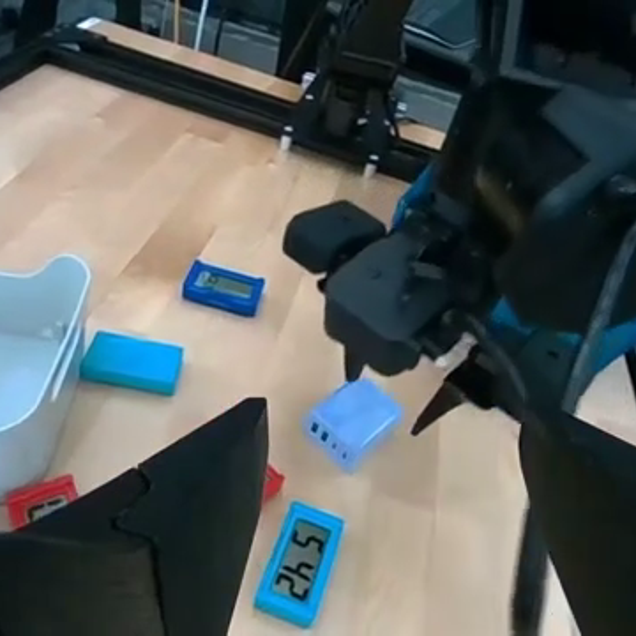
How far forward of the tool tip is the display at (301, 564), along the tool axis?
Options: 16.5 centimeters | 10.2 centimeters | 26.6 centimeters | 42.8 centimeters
16.5 centimeters
